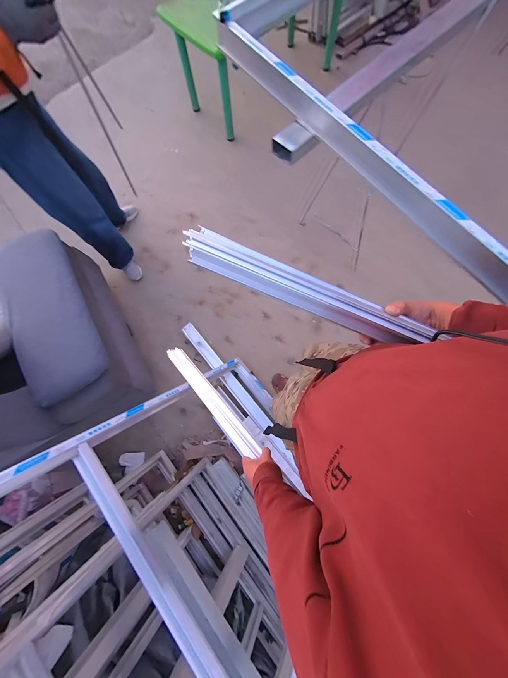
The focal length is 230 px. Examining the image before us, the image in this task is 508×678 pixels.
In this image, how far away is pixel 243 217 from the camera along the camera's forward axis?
5.563ft

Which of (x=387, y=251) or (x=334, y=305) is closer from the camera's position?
(x=334, y=305)

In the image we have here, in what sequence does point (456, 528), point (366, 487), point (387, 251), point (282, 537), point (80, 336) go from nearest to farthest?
point (456, 528), point (366, 487), point (282, 537), point (80, 336), point (387, 251)

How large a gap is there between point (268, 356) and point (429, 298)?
99.8 cm

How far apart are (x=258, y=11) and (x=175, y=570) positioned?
191.7 centimetres

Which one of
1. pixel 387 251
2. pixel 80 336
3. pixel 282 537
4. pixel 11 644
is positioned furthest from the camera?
pixel 387 251

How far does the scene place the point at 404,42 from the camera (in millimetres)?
694

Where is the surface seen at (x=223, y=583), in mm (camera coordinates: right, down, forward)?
(-145, 1154, 1096)

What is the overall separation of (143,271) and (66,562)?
1.502 m

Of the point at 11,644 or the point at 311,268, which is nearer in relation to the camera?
the point at 11,644

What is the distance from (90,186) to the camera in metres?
1.213

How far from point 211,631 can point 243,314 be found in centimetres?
133.6

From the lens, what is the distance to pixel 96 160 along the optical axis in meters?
1.950

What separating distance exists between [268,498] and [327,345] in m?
0.464

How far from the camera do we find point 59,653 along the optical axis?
62.4cm

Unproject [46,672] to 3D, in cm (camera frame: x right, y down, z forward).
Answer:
(-49.7, 79.9, 55.6)

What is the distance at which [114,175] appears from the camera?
2.019 metres

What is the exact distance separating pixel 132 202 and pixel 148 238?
0.365 metres

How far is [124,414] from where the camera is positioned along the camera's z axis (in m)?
0.796

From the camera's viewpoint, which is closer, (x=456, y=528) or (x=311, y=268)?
(x=456, y=528)

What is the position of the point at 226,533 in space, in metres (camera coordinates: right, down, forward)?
(-0.138, 0.985, 1.174)

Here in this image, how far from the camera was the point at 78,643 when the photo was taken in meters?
0.843

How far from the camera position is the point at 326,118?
0.589 m
